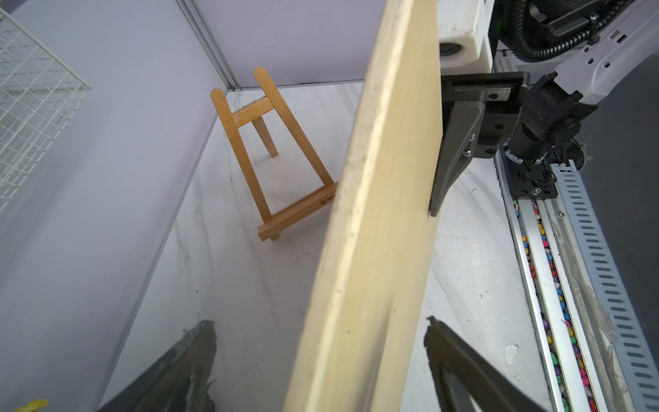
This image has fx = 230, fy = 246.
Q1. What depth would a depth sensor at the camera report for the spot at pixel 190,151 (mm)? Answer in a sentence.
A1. Seen from the camera, the spot at pixel 190,151 lies at a depth of 631 mm.

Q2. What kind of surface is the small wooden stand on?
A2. A white, marble-patterned surface.

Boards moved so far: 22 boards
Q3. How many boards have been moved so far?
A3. 22 boards.

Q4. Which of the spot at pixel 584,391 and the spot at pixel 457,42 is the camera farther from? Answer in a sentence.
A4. Of the spot at pixel 584,391 and the spot at pixel 457,42, the one with the larger depth is the spot at pixel 584,391.

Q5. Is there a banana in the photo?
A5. No, there isn't.

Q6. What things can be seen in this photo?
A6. A small wooden easel, a large pale wooden board, black gripper fingers, another robot arm, a white wire grid and a metal rail.

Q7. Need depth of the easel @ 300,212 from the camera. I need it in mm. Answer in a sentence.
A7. From the lens, the easel @ 300,212 is about 446 mm away.

